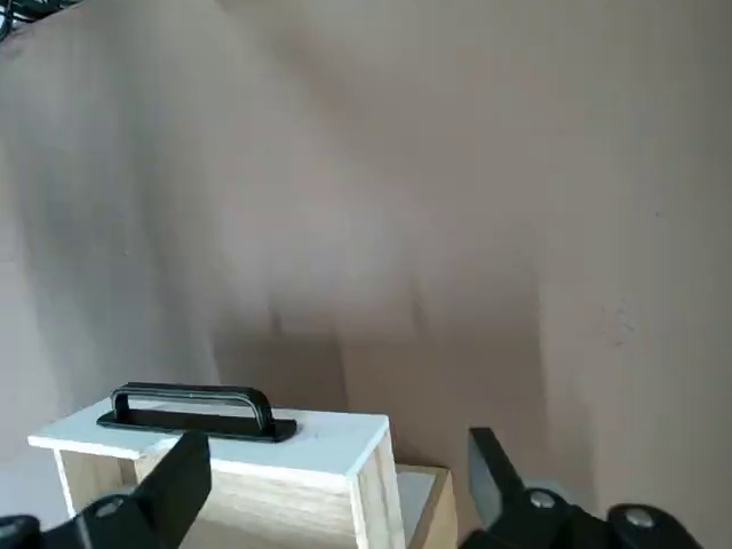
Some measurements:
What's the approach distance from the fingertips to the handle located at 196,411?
Around 21.1cm to go.

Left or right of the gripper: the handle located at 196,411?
Easy: left.

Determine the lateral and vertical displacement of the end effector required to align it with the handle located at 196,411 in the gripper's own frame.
Go 13.8cm to the left and 8.5cm down.

